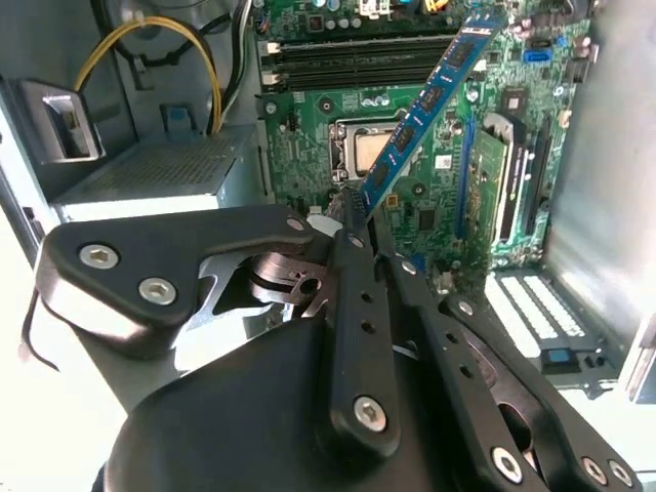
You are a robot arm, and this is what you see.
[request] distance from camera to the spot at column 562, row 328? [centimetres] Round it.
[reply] 32 centimetres
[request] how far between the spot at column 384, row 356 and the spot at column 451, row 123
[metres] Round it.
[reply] 0.28 metres
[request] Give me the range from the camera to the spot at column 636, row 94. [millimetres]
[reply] 257 millimetres
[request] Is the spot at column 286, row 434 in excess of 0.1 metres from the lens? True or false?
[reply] False
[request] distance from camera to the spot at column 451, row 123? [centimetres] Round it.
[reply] 32 centimetres
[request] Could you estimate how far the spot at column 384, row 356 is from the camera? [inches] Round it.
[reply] 3 inches
